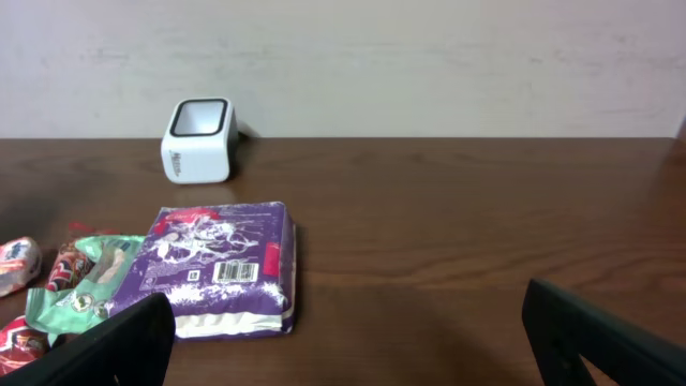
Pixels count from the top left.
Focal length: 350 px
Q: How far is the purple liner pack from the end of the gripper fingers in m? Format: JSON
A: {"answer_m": 0.194}
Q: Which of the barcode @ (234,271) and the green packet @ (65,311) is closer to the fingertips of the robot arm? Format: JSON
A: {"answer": "barcode"}
